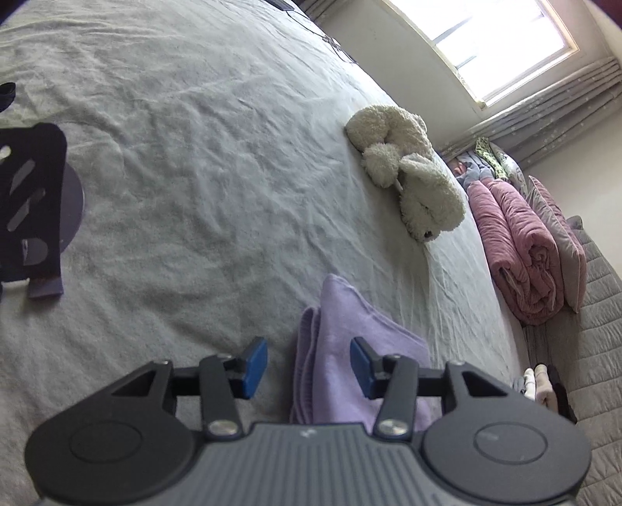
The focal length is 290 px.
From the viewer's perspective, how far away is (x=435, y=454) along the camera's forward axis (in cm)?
4.9

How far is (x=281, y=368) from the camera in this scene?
185mm

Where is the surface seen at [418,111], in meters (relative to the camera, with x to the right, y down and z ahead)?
(0.913, -1.345, 1.995)

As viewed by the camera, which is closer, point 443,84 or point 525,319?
point 525,319

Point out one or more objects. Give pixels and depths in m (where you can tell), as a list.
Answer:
- rolled pink quilt (521,249): 0.904 m
- stacked layers (306,362): 0.187 m
- window (501,42)

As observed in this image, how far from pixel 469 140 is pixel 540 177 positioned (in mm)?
749

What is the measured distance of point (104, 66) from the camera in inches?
6.71

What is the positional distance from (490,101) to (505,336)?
2.165 m

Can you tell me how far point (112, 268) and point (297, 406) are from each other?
13.8cm

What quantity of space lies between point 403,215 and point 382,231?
0.097m

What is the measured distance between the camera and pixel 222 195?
0.211m

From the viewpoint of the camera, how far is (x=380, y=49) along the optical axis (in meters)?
1.746

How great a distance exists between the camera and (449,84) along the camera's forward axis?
1.785m

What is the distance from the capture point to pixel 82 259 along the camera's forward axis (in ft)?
0.407

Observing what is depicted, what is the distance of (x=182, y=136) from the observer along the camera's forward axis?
0.680 ft

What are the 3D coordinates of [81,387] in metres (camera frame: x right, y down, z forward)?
(-0.107, 0.053, 0.099)

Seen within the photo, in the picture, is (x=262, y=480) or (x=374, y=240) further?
(x=374, y=240)

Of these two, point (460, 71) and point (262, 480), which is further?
point (460, 71)
